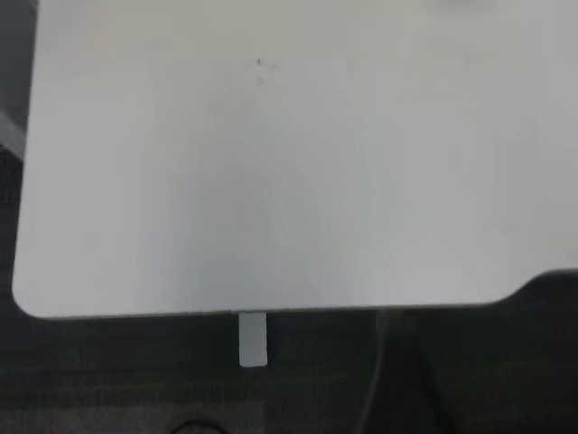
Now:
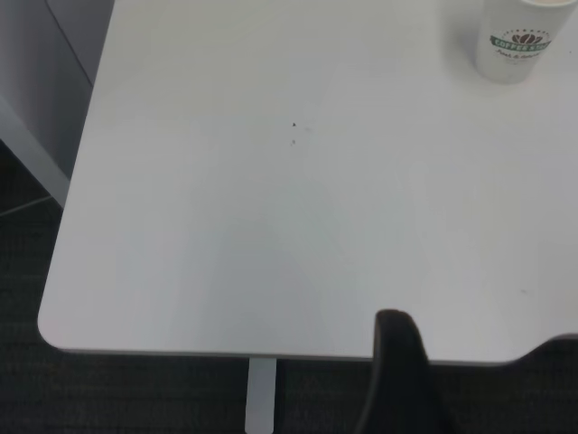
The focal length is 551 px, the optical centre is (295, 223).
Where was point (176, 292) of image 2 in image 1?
[156, 253]
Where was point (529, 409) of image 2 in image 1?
[512, 324]
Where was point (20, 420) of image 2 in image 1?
[15, 370]
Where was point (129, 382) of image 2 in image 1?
[121, 325]
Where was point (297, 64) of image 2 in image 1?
out of view
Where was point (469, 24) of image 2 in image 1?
out of view
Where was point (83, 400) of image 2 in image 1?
[76, 345]
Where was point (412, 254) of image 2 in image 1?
[396, 198]
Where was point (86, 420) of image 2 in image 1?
[81, 365]
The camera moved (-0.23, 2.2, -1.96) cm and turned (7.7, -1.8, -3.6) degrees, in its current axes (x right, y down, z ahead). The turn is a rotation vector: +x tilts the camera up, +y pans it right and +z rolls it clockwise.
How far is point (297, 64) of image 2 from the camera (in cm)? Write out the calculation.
Same point in image 1: out of view, so can't triangulate
Depth ≈ 60.8 cm
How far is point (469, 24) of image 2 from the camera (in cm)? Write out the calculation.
Same point in image 1: out of view, so can't triangulate
Depth ≈ 61.7 cm
